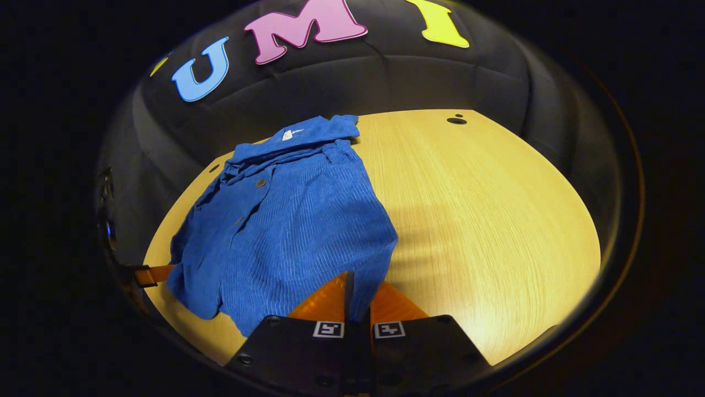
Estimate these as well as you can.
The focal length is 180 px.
- Tell me the distance from the viewpoint to point (264, 235). Give it in inches.
- 7.7 in.
- What's the camera-distance offset of point (330, 104) beyond point (335, 180) (inches)?
- 9.2 in.
- How much distance separates the camera from point (404, 154) (inches)?
- 11.4 in.
- Kindly provide the distance between point (264, 235) and point (330, 104). Give it in inches.
- 19.5 in.
- Figure out whether point (384, 101) or point (431, 271) is nearer the camera.
- Point (431, 271).
- More than 4.8 in between the camera and point (483, 163)? Reply YES or NO.
- YES.
- how far away is point (335, 180) from point (404, 154)
Give it in inches.
- 5.4 in.
